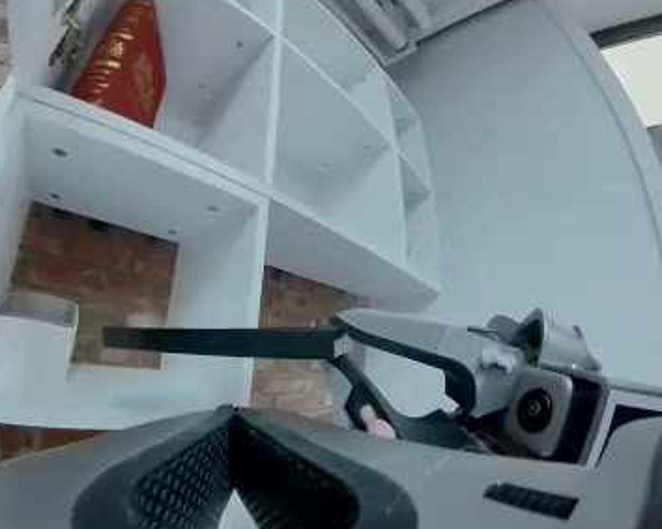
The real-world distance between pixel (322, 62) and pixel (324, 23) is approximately 130 millimetres.
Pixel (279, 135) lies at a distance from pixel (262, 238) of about 473 millimetres.
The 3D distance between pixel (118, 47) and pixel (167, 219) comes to 252 millimetres.
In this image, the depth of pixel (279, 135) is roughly 694 millimetres.
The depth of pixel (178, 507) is 58 millimetres.
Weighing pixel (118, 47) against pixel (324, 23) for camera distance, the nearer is pixel (118, 47).
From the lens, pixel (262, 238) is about 331 millimetres away.
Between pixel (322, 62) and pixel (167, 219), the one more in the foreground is pixel (167, 219).
